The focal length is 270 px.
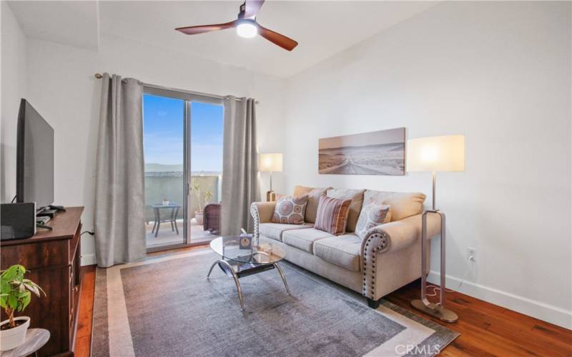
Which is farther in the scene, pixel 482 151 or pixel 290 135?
pixel 290 135

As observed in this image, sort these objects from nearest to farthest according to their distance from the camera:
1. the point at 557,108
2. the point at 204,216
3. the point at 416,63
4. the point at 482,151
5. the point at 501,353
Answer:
the point at 501,353
the point at 557,108
the point at 482,151
the point at 416,63
the point at 204,216

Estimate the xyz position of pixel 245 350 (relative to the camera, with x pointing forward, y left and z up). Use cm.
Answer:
(173, 26, -109)

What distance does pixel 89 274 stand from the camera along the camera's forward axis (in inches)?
119

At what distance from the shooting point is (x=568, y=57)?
2010 millimetres

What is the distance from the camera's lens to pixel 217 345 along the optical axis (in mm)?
1768

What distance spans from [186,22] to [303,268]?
3.10 m

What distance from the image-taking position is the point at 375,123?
337 cm

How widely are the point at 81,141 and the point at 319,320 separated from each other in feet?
10.8

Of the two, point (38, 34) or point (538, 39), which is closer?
point (538, 39)

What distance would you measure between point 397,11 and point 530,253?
2594 mm

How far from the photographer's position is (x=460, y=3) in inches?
101

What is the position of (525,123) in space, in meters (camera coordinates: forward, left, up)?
(2.20, -1.93, 0.45)

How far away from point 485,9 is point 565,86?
0.94 meters

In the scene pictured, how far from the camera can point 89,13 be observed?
8.06 feet

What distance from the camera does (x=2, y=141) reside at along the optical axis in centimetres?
207

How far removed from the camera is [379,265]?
2.21 meters

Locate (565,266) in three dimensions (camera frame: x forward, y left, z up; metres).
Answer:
(2.03, -2.08, -0.66)

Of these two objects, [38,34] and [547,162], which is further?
[38,34]

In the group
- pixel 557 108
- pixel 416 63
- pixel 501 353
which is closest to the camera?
pixel 501 353

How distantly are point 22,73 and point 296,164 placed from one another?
3.51 meters

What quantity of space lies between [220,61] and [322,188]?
2.51 metres

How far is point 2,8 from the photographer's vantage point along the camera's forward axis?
7.06 feet
